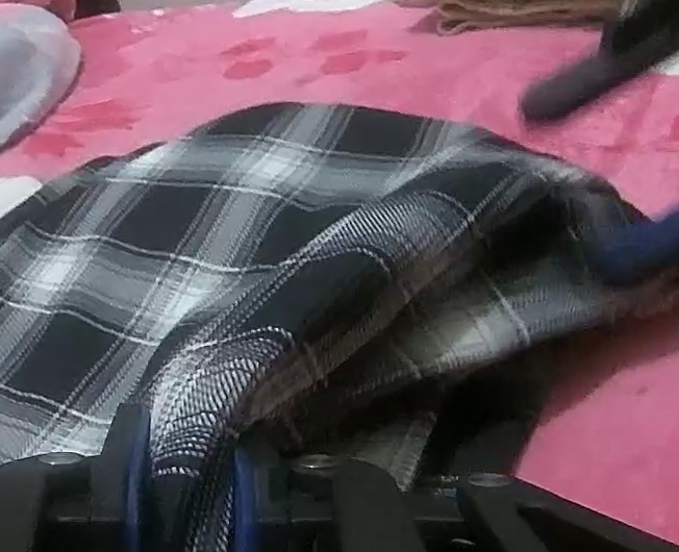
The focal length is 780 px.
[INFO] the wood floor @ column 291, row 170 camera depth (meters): can't see any wood floor
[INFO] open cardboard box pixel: not in frame
[INFO] the black-and-white plaid garment @ column 143, row 246 depth from viewpoint (meters): 0.252
[INFO] 3D dist point column 59, row 226 to point column 262, row 268 (meters): 0.089
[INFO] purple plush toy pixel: not visible
